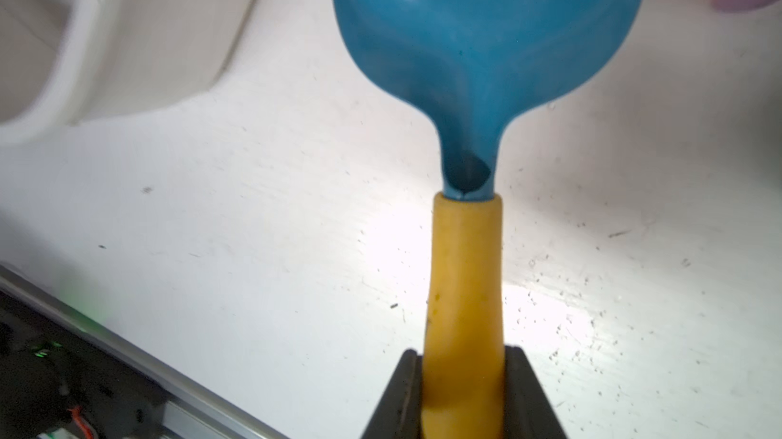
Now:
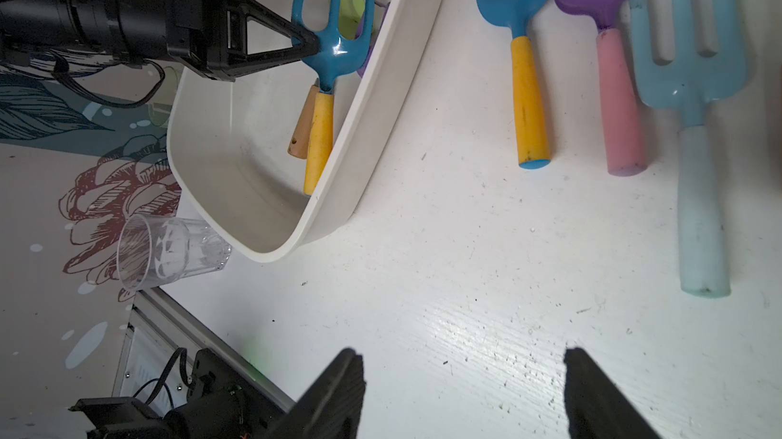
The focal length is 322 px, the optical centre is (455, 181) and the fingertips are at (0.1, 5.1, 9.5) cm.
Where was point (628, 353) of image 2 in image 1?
[679, 292]
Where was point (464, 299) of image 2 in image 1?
[426, 217]
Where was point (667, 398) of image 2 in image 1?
[723, 349]
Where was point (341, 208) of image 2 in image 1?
[186, 56]
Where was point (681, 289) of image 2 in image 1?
out of view
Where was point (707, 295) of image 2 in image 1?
out of view
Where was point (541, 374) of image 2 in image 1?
[543, 321]
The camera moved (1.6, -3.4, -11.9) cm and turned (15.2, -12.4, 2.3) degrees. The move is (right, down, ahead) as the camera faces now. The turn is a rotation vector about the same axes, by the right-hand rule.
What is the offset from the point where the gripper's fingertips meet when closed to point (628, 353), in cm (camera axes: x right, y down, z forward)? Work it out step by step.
Match in image 1: (679, 292)
Lens distortion: small
Corrected for the turn = (679, 292) rotated by (-15.2, 12.4, -2.3) degrees = (865, 427)
Disparity in x = 865 - 628 = 237 px
Pixels from centre = 865 - 455 = 410 px
Depth = (focal length * move right - pixels from centre * move ahead) / disparity = (322 * 1.6 - 410 * (-11.9)) / 237 = (515.2 - (-4879)) / 237 = 5394.2 / 237 = 22.8 cm
Right of the camera ≈ 12.3 cm
Down from the camera ≈ 11.4 cm
From the fingertips = (right, down, depth) - fingertips = (12.3, 11.4, 22.8) - (0.1, 5.1, 9.5) = (12.2, 6.3, 13.3) cm
Is that point where the fingertips would close? no
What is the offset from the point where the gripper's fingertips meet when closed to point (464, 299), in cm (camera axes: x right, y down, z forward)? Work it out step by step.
Match in image 1: (426, 217)
Lens distortion: small
Corrected for the turn = (426, 217) rotated by (-15.2, 12.4, -2.3) degrees = (500, 309)
Disparity in x = 500 - 464 = 36 px
Pixels from centre = 500 - 455 = 45 px
Depth = (focal length * move right - pixels from centre * move ahead) / disparity = (322 * 1.6 - 45 * (-11.9)) / 36 = (515.2 - (-535.5)) / 36 = 1050.7 / 36 = 29.2 cm
Right of the camera ≈ 0.8 cm
Down from the camera ≈ 10.0 cm
From the fingertips = (right, down, depth) - fingertips = (0.8, 10.0, 29.2) - (0.1, 5.1, 9.5) = (0.7, 4.9, 19.7) cm
Is that point where the fingertips would close? no
